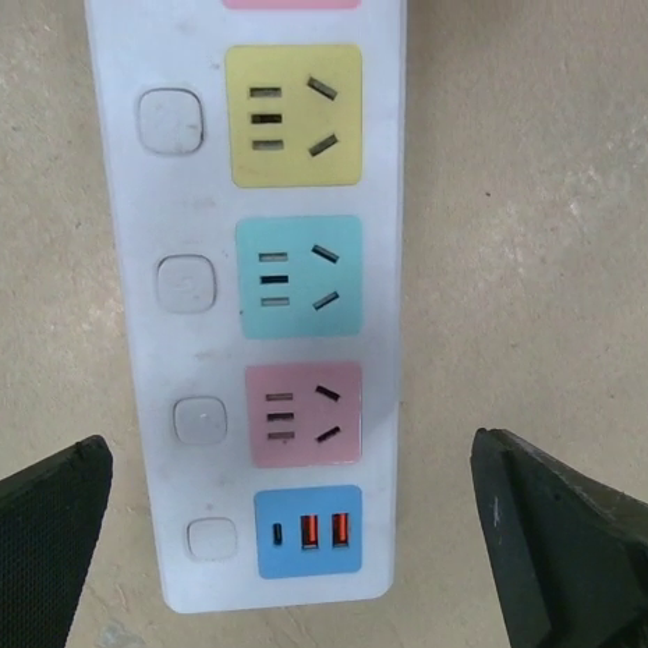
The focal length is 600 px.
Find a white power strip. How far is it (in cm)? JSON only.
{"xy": [251, 87], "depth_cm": 14.8}
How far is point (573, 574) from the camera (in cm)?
9.4
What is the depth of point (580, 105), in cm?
18.7
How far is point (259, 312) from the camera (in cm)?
16.7
